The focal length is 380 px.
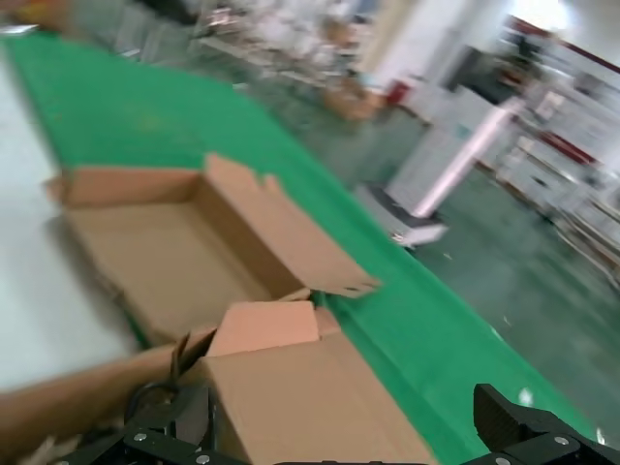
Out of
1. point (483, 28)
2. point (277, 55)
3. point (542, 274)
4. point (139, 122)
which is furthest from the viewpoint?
point (483, 28)

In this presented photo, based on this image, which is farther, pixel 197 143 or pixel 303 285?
pixel 197 143

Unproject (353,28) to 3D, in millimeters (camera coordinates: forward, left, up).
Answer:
(5079, -552, 2778)

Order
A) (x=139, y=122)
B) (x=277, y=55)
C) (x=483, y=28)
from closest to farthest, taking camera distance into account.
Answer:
(x=139, y=122) → (x=277, y=55) → (x=483, y=28)

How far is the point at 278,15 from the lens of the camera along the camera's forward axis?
4621 mm

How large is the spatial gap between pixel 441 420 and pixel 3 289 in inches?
19.42

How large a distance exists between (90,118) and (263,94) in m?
3.878

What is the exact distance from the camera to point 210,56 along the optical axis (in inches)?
171.80

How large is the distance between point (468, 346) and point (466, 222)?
12.328ft

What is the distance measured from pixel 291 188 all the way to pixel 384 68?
6146 millimetres

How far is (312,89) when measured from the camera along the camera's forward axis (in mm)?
5378

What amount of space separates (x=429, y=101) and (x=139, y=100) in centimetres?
644.9

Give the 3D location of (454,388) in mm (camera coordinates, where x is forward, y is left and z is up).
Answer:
(533, -202, -218)

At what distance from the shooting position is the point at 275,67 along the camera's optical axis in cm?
505.3

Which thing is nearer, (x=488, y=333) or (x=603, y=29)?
(x=488, y=333)

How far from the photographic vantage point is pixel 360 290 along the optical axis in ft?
1.781

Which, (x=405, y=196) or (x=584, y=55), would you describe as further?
(x=584, y=55)

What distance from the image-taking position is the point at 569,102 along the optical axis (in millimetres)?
5271

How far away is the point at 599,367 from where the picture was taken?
9.466 feet

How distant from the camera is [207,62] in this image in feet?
13.536

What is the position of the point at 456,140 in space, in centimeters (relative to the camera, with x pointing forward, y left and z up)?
(235.0, -89.9, 58.3)

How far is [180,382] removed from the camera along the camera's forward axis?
322mm

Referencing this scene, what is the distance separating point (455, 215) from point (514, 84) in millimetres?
1952
